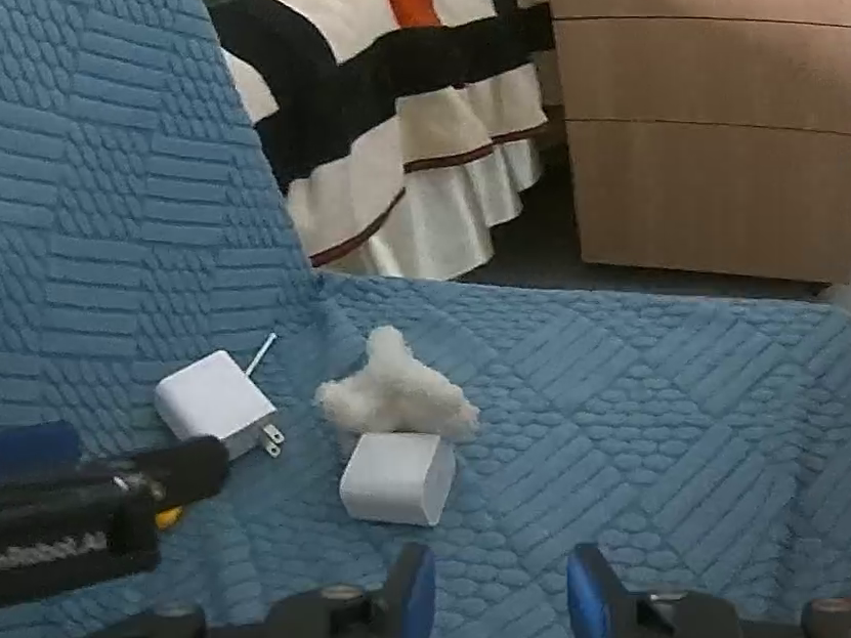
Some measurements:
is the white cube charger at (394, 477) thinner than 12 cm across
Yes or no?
Yes
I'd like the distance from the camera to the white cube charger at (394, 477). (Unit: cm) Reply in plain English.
The camera sees the white cube charger at (394, 477) at a depth of 34.6 cm.
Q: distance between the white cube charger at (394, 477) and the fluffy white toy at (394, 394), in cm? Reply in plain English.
Between the white cube charger at (394, 477) and the fluffy white toy at (394, 394), the distance is 4.4 cm.
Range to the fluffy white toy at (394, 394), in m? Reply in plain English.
The fluffy white toy at (394, 394) has a depth from the camera of 0.368 m.
